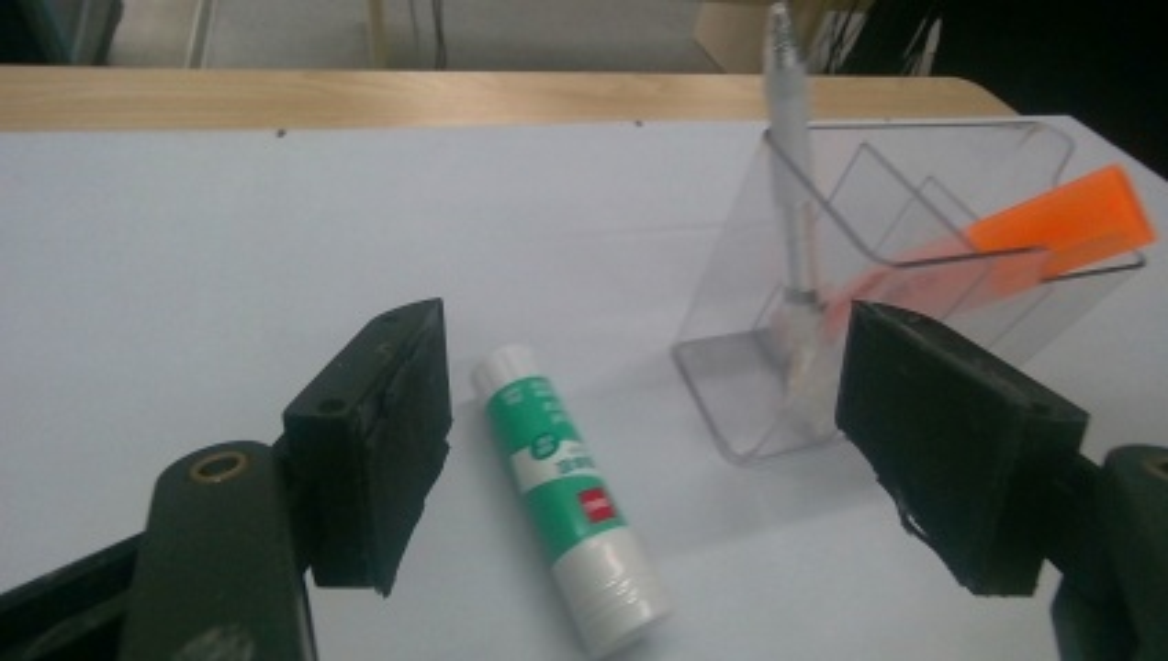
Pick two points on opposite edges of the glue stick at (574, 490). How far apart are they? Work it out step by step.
Real size ≈ 2.3 cm
Edge pixels: (531, 513), (600, 478)
Size in pixels = √((600 - 531)² + (513 - 478)²) = 77 px
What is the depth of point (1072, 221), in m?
0.170
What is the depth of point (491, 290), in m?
0.256
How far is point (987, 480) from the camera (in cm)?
7.0
